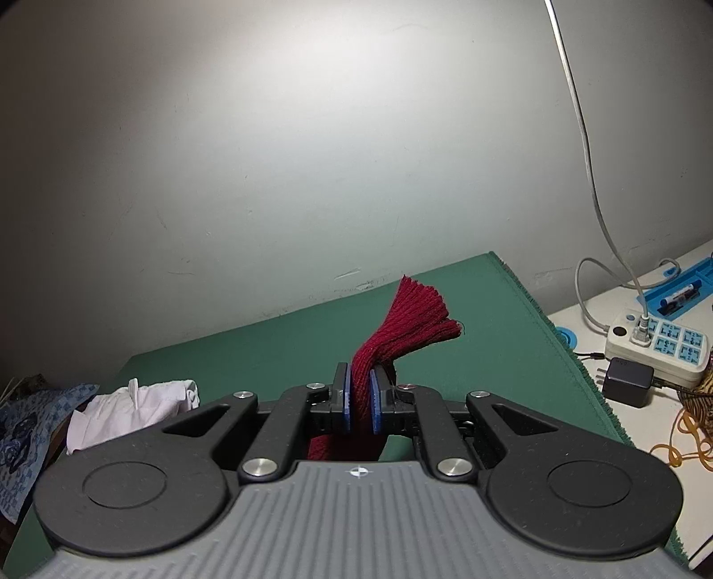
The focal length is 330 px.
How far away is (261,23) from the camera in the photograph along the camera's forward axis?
31.3cm

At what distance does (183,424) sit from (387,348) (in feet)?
0.272

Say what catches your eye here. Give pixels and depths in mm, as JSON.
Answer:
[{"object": "ribbed sleeve cuff", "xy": [415, 321], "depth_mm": 136}]

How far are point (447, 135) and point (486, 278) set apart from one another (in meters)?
0.191

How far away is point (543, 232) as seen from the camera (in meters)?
0.447

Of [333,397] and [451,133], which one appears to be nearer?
[333,397]

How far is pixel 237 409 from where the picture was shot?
80 mm

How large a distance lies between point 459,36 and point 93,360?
83.2 cm

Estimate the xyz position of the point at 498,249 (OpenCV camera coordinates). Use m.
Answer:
(0.205, -0.066, 0.454)

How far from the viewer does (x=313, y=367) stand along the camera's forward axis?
348 millimetres

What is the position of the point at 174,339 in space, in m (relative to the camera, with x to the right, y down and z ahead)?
(-0.305, 0.073, 0.496)

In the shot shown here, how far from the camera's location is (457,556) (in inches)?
1.38

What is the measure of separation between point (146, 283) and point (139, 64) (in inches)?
13.40

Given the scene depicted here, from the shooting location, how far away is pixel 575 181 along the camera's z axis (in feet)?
1.359

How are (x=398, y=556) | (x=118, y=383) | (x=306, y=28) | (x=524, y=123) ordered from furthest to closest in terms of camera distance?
1. (x=118, y=383)
2. (x=524, y=123)
3. (x=306, y=28)
4. (x=398, y=556)

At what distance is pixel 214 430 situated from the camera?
6.8 centimetres

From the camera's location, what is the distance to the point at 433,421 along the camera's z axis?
0.076 meters

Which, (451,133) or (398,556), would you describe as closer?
(398,556)
